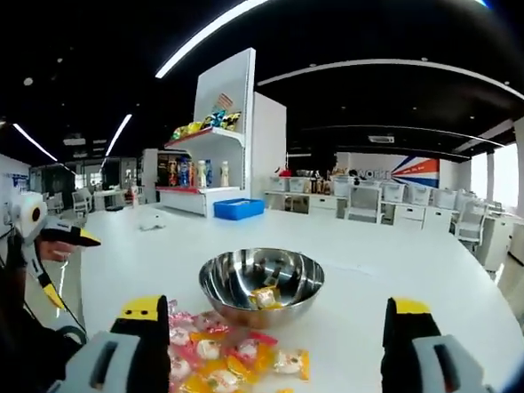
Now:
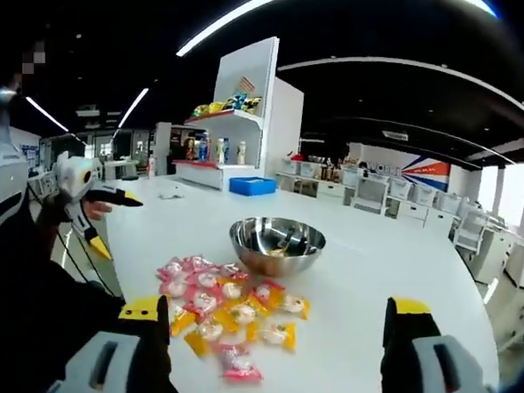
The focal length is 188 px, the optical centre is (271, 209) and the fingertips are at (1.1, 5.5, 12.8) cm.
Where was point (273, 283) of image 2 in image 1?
[260, 335]
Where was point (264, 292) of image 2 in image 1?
[249, 350]
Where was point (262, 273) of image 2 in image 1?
[245, 324]
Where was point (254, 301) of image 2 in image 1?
[236, 364]
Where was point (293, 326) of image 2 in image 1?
out of view
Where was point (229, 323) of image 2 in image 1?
out of view
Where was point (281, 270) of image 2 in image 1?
[270, 321]
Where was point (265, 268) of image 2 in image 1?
[247, 320]
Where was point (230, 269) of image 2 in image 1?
[207, 320]
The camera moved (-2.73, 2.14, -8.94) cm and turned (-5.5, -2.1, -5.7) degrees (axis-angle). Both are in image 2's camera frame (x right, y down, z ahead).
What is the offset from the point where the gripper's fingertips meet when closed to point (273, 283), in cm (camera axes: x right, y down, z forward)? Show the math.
In image 1: (260, 335)
Lens distortion: too large to triangulate
Estimated depth ≈ 35.1 cm
Right of the camera ≈ 0.4 cm
Down from the camera ≈ 14.6 cm
Offset = (right, down, depth) - fingertips = (0.4, 14.6, 35.1) - (1.1, 5.5, 12.8) = (-0.7, 9.1, 22.3) cm
Between the fingers? no
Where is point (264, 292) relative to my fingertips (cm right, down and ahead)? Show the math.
In image 1: (249, 350)
Lens distortion: too large to triangulate
Estimated depth ≈ 30.3 cm
Right of the camera ≈ -1.2 cm
Down from the camera ≈ 14.3 cm
Offset = (right, down, depth) - fingertips = (-1.2, 14.3, 30.3) - (1.1, 5.5, 12.8) = (-2.3, 8.8, 17.5) cm
Between the fingers? no
